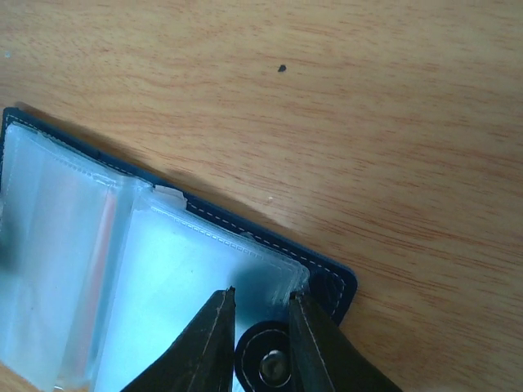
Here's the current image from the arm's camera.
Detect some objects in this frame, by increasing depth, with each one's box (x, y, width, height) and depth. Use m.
- black round object: [235, 321, 57, 71], 0.092 m
- blue wallet: [0, 108, 357, 284], 0.119 m

